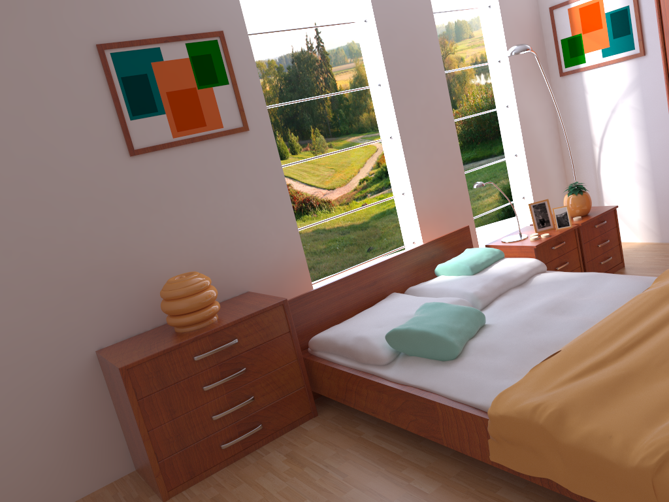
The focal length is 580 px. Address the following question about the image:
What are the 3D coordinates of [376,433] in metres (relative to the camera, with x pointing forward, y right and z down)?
(2.58, 0.19, 0.81)

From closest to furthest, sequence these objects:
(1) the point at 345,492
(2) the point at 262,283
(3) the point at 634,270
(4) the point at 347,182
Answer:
(1) the point at 345,492 < (2) the point at 262,283 < (3) the point at 634,270 < (4) the point at 347,182

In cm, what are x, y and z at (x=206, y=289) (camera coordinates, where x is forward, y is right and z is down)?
(264, -58, 17)

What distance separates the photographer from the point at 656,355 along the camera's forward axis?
1964 millimetres

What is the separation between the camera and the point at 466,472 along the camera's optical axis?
2.15 meters

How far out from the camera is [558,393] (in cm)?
188

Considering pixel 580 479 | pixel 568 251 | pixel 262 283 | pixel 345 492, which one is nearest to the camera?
pixel 580 479

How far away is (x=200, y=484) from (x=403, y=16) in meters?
2.94

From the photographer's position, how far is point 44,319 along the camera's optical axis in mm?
2542

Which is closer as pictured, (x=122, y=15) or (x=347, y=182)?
(x=122, y=15)

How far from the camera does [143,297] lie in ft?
9.14

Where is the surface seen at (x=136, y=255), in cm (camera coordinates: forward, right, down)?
(276, -94, 2)

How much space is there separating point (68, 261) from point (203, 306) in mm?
634

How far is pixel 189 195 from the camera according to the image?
2904 mm

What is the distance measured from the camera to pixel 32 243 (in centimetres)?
251

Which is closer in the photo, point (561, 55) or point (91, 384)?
point (91, 384)

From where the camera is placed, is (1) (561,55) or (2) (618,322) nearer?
(2) (618,322)

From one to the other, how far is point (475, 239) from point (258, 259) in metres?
1.71

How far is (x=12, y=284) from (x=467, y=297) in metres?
2.11

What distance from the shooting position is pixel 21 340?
2494 mm

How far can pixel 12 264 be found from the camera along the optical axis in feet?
8.09

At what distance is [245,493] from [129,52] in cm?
204

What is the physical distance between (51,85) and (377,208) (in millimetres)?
3896
